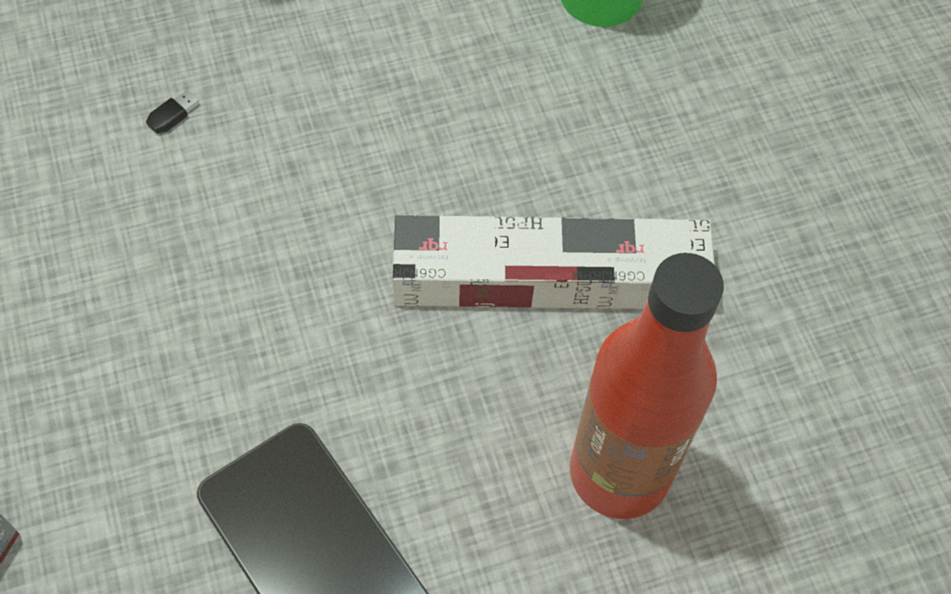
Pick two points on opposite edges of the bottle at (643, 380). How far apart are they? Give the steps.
Physical size ~ 5.8 cm
Edges: (596, 359), (707, 410)
Size in the image = sqrt((707 - 596)**2 + (410 - 359)**2) = 122 px
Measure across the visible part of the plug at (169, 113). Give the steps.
Physical size ~ 3.7 cm
Edges: (150, 128), (194, 95)
Size in the image = sqrt((194 - 150)**2 + (128 - 95)**2) = 55 px
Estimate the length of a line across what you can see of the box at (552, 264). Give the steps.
Physical size ~ 5.5 cm
Edges: (552, 307), (554, 218)
Size in the image = sqrt((554 - 552)**2 + (307 - 218)**2) = 89 px
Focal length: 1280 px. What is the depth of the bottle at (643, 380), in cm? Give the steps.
Depth = focal length * physical size / size in the image = 1280 * 5.8 / 122 = 60.9 cm
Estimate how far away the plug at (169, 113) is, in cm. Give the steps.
Depth = focal length * physical size / size in the image = 1280 * 3.7 / 55 = 86.1 cm
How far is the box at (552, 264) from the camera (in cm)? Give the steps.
Depth = focal length * physical size / size in the image = 1280 * 5.5 / 89 = 79.1 cm
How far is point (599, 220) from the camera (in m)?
0.789
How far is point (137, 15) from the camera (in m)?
0.898
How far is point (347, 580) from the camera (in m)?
0.709
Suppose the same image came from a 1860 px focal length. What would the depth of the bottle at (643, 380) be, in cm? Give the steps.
Depth = focal length * physical size / size in the image = 1860 * 5.8 / 122 = 88.4 cm
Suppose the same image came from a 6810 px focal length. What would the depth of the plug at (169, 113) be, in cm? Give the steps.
Depth = focal length * physical size / size in the image = 6810 * 3.7 / 55 = 458.1 cm
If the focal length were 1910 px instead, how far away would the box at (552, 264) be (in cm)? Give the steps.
Depth = focal length * physical size / size in the image = 1910 * 5.5 / 89 = 118.0 cm
